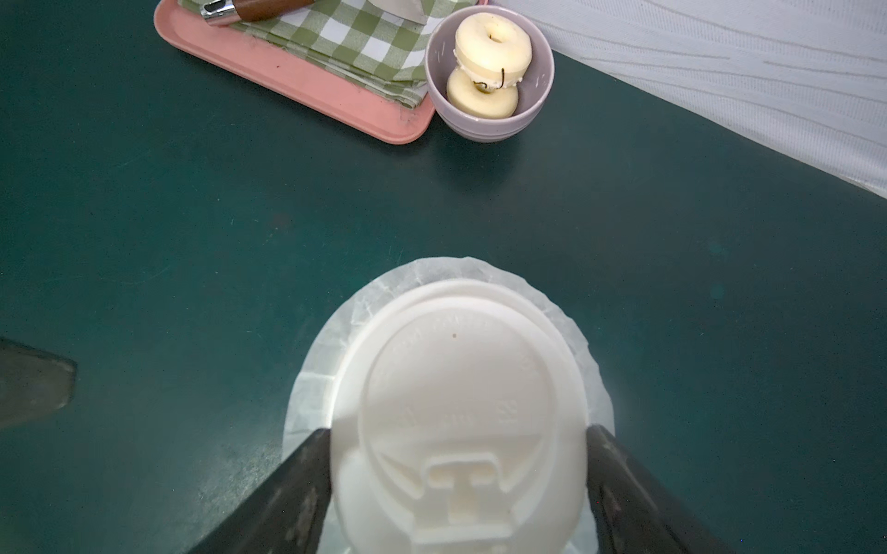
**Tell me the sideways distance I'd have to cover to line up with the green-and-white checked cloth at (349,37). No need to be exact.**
Left 11 centimetres.

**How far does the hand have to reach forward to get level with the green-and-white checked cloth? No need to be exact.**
Approximately 36 centimetres.

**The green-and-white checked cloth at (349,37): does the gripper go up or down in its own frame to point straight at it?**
Up.

